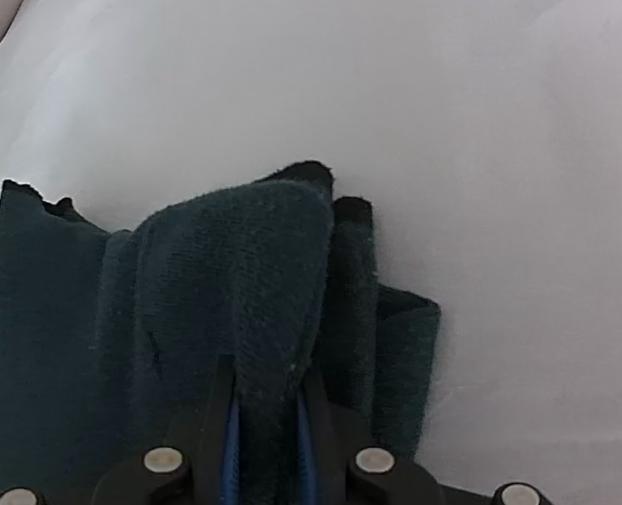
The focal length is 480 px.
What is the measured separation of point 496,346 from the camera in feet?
0.41

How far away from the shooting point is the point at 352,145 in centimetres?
17.6

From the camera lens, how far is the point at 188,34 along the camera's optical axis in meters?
0.28

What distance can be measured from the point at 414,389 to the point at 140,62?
0.30m

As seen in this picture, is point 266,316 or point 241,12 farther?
point 241,12

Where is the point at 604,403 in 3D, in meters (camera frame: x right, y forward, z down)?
(0.076, 0.103, 0.039)

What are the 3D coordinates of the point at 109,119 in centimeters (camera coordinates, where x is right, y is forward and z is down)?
(-14.2, 31.0, -9.4)

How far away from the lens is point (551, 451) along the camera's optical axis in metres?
0.11

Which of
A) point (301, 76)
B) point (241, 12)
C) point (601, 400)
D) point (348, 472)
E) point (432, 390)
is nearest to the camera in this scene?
point (348, 472)

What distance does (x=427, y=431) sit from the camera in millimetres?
128

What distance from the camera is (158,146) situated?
25.6cm

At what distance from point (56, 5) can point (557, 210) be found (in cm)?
76.5

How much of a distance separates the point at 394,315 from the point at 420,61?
0.10 metres

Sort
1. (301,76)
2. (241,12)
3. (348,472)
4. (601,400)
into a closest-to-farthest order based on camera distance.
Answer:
(348,472) < (601,400) < (301,76) < (241,12)

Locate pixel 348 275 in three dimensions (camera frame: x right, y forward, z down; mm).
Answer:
(11, 136, 7)

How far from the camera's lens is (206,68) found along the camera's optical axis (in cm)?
25.3

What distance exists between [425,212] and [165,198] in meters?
0.14

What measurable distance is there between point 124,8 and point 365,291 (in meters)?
0.40

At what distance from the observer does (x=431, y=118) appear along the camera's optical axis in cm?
16.0

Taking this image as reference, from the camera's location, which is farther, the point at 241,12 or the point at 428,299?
the point at 241,12

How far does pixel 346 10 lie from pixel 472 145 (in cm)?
10.0

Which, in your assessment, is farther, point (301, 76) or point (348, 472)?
point (301, 76)

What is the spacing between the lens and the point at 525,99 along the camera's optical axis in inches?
5.53
